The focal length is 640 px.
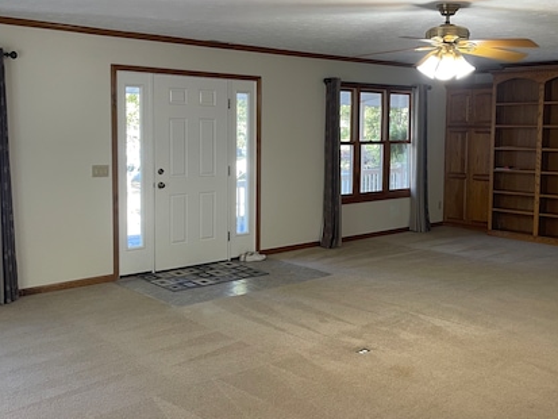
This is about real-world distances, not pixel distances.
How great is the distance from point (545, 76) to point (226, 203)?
4443 mm

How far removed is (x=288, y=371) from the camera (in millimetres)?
4066

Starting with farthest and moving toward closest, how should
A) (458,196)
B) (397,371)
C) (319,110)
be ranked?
1. (458,196)
2. (319,110)
3. (397,371)

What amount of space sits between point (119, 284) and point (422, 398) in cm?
350

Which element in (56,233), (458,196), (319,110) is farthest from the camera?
(458,196)

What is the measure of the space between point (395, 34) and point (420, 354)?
9.86ft

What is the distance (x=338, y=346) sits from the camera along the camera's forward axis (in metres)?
4.49

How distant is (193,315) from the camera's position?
5.23 metres

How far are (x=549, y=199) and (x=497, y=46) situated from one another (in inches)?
182

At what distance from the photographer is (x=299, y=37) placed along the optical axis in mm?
6207

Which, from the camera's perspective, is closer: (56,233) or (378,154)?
(56,233)

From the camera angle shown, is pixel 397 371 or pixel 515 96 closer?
pixel 397 371

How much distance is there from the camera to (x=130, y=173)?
21.1 feet

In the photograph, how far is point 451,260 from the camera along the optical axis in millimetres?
7232

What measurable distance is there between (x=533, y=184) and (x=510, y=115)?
3.37ft

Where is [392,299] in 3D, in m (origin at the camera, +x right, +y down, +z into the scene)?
(1.01, 0.80, 5.66)

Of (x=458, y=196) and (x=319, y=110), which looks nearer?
(x=319, y=110)

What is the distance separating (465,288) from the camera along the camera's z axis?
19.7 ft

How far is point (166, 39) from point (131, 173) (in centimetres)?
136

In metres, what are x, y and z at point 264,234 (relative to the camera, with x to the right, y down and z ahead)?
(-0.17, 0.29, 7.51)

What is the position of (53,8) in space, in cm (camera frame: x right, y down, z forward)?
(-171, -153, 498)

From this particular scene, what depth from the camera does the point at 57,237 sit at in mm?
5977

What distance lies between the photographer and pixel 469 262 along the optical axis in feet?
23.3
